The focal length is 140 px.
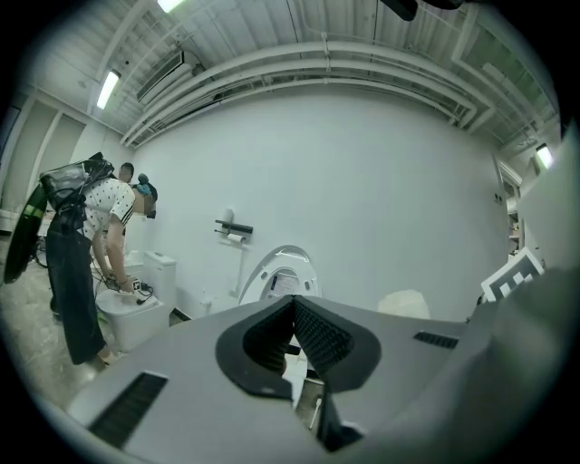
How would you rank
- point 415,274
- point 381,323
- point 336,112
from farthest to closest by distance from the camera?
point 336,112
point 415,274
point 381,323

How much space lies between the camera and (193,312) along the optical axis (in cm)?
102.9

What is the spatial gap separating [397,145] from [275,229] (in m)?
1.19

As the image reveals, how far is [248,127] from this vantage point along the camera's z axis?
116.3 centimetres

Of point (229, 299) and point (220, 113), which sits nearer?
point (229, 299)

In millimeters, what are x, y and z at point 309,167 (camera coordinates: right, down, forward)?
(141, -470, 961)

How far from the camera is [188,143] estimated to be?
138.1 centimetres

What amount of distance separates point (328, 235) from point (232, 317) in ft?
2.77

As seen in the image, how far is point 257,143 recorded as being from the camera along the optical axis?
110.0cm

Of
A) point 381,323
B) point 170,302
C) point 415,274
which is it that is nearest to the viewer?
point 381,323

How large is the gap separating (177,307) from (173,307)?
0.42m

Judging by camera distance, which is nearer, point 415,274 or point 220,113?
point 415,274

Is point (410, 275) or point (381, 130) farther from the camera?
point (381, 130)

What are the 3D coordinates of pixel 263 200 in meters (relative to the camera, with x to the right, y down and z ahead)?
(-0.205, -0.221, 1.001)

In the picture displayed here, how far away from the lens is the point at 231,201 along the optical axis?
3.496 feet

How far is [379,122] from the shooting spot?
34.93 inches

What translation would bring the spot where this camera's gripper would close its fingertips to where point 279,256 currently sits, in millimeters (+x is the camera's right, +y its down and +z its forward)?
(-71, 100, 661)

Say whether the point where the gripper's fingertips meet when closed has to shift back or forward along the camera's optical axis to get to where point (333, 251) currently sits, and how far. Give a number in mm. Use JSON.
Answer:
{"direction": "forward", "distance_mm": 736}

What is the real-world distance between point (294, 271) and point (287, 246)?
0.14 metres

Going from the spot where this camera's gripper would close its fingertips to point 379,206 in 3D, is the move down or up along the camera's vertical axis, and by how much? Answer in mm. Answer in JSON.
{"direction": "up", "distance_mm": 215}

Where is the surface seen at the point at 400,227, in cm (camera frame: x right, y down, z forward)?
(73.0, -2.1, 77.0)

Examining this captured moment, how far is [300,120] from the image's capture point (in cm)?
104.3

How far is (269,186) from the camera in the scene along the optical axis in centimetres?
100.7

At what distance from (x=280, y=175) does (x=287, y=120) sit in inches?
24.21

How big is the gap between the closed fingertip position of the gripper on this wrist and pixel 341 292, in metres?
0.83

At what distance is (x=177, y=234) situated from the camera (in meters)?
1.18

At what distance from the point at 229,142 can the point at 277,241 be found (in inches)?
44.64
